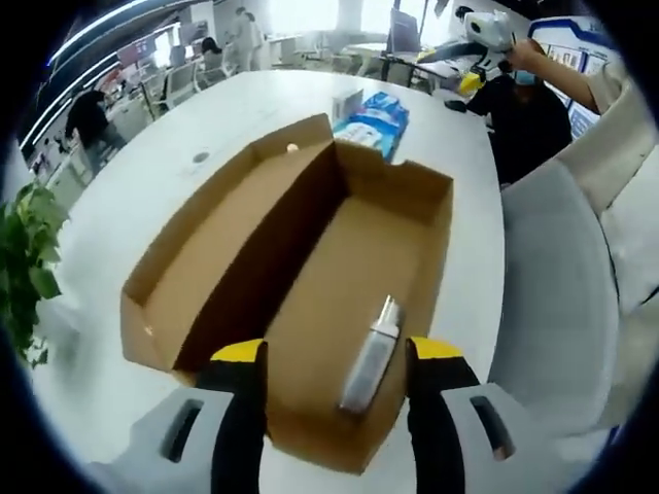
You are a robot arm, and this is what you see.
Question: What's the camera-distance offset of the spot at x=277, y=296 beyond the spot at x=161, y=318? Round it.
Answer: 3in, approximately.

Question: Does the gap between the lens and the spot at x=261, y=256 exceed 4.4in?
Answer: Yes

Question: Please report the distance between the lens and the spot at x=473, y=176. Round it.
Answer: Somewhere near 14in.

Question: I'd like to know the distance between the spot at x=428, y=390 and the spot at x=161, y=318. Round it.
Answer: Straight line: 9in.

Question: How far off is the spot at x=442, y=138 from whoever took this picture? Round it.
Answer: Approximately 17in.

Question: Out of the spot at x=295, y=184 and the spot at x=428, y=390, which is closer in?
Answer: The spot at x=428, y=390 is nearer.

